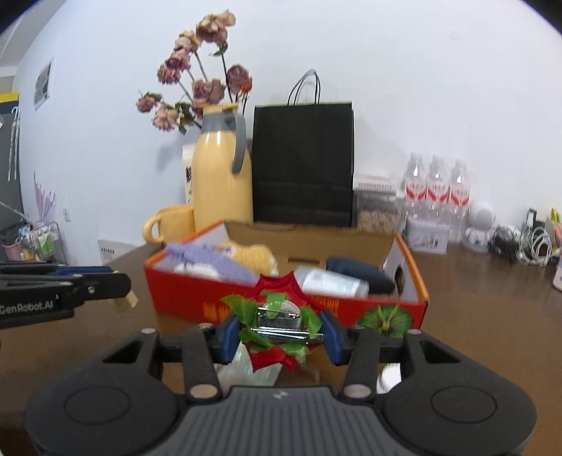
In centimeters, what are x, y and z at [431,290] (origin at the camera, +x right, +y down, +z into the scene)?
(24.4, 6.1, 37.6)

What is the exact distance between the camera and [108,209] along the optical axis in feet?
3.406

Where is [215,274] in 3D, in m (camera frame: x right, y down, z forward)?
(-0.071, 0.023, 0.276)

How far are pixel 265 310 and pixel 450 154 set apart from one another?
68.8 centimetres

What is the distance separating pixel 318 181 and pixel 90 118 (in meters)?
1.188

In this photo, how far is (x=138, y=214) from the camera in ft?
3.198

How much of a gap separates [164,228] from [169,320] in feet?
1.046

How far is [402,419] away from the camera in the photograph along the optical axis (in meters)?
0.043

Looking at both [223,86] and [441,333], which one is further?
[223,86]

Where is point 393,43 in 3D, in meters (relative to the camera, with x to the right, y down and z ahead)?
(0.303, -0.569, 0.485)

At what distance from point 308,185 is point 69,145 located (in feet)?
4.621

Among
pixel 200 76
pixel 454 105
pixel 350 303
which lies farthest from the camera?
pixel 200 76

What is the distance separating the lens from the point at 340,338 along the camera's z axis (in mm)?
98

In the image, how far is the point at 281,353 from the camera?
128 millimetres

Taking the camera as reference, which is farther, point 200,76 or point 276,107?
point 200,76

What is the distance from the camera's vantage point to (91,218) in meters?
1.108

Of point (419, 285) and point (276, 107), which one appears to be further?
point (276, 107)

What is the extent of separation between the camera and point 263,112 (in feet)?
1.934

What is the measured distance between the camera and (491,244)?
545mm

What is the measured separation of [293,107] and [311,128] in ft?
0.236

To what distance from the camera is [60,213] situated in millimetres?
1229

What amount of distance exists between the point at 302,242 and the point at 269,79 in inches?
20.41

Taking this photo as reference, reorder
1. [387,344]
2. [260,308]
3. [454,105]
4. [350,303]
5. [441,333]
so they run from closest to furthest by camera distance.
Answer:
[387,344] → [260,308] → [350,303] → [441,333] → [454,105]
